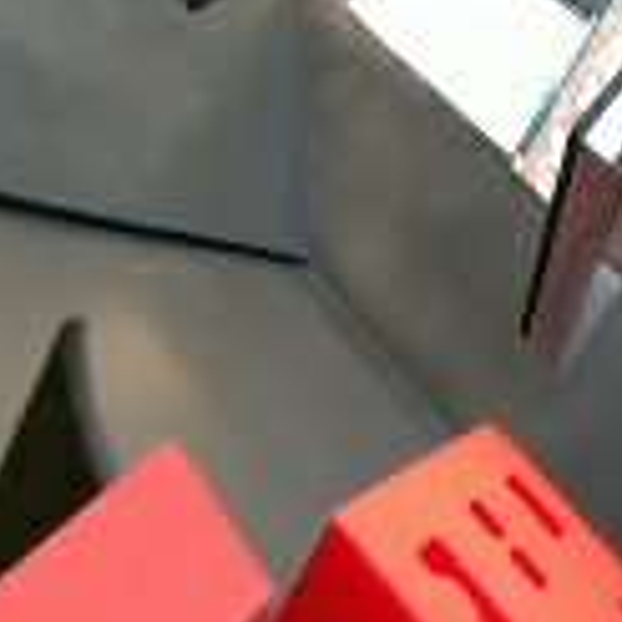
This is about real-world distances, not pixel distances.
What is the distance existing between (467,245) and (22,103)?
340 mm

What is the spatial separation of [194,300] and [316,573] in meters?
0.21

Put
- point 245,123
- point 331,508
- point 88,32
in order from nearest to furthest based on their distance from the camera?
point 331,508 < point 88,32 < point 245,123

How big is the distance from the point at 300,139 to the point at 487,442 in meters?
0.29

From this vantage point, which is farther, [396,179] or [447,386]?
[396,179]

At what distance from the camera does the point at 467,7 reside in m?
2.49

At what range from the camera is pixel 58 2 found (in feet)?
1.44

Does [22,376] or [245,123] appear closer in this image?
[22,376]

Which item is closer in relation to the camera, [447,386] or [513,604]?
[513,604]

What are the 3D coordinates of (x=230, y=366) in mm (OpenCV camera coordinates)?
(-45, 23, 441)

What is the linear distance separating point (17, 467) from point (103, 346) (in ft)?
0.52

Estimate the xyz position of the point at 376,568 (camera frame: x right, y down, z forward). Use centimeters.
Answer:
(2.3, 6.8, 27.9)

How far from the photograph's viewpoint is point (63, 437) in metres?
0.21

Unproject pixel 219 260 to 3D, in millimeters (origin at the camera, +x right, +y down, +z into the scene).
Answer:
(-61, -26, 539)

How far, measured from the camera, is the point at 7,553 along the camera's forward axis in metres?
0.22

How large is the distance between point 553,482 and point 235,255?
0.26m

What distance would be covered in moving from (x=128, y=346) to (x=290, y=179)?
11.09 inches

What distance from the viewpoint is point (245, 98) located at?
0.59 m

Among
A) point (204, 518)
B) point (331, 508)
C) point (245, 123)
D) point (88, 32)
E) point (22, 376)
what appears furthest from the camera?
point (245, 123)

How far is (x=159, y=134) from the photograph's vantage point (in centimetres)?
50.4

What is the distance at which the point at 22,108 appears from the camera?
16.15 inches

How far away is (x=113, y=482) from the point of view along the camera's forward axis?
18.5cm

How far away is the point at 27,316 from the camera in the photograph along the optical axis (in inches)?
13.75
